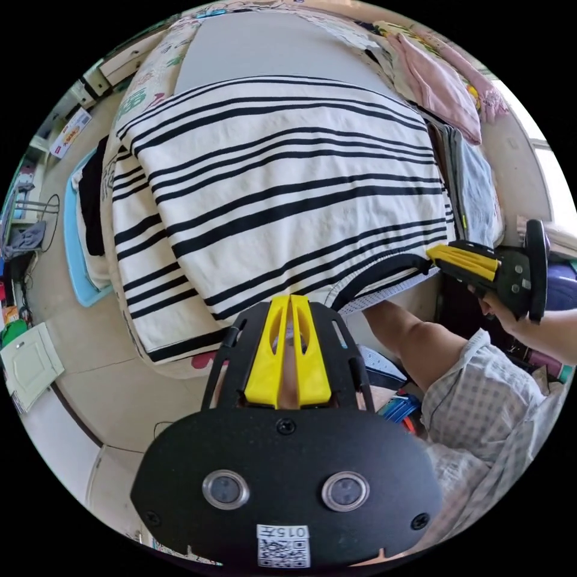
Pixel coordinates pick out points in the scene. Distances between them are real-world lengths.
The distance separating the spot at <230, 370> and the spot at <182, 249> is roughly 0.14 metres.
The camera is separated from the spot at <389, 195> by 0.19 metres.
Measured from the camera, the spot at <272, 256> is 0.17 metres away.
